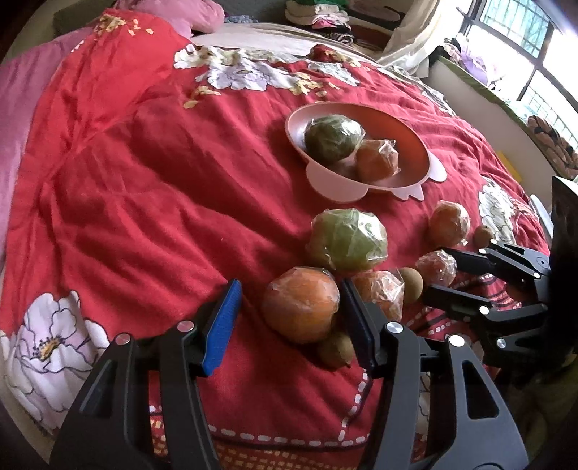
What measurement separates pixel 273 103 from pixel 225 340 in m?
0.238

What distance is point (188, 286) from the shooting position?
10.0 cm

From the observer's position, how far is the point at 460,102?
112.7 cm

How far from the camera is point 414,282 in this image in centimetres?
12.6

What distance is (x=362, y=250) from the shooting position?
0.115 m

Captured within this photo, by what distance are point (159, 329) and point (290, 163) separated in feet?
0.478

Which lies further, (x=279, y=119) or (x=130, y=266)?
(x=279, y=119)

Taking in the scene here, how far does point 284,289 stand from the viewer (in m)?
0.100

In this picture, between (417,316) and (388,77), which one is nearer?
(417,316)

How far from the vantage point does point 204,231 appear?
5.02 inches

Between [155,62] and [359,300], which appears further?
[155,62]

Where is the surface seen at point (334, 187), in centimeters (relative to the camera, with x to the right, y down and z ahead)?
(3.2, -3.1, 15.3)

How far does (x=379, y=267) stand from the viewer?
142 millimetres

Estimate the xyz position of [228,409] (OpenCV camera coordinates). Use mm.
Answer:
(-27, 81, 75)

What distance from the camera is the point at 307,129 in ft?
0.585

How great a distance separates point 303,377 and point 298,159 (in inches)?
6.07

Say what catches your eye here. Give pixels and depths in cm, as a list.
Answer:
- wrapped orange (299, 303): 9.4 cm
- red floral quilt (144, 180): 13.9 cm
- big green wrapped fruit (346, 238): 11.4 cm

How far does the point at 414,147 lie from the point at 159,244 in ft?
0.842
